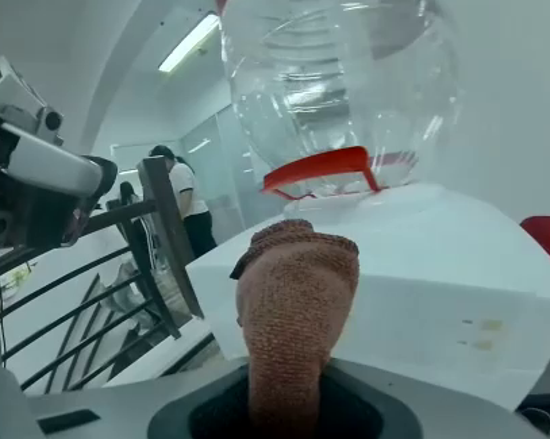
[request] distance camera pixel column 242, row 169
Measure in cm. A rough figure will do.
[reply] 324 centimetres
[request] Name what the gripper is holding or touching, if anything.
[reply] A brown cloth
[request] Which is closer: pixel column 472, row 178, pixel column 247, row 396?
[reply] pixel column 247, row 396
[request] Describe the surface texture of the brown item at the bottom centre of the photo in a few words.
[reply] Fuzzy, terry-like fabric
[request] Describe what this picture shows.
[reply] A wrist or gripper camera looks past a brown cloth at a large clear plastic bottle with a red handle, upside down on a white appliance, with a railing and people in the background.
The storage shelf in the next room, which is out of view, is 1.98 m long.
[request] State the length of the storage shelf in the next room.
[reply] The storage shelf in the next room is 1.98 m long.
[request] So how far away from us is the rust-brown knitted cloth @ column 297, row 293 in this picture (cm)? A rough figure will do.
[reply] 7 centimetres
